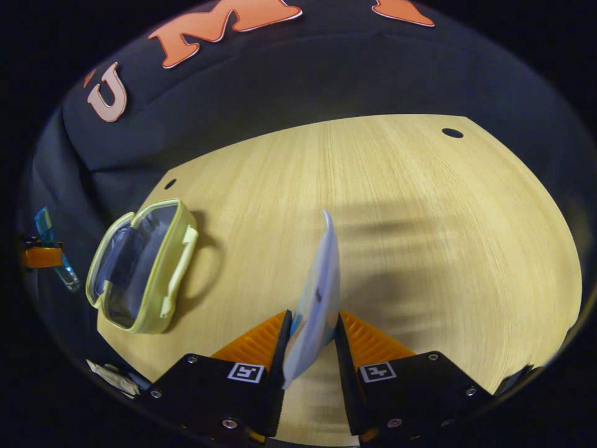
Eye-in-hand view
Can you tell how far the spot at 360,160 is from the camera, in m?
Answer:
around 0.335 m
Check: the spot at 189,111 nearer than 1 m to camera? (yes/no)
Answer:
yes
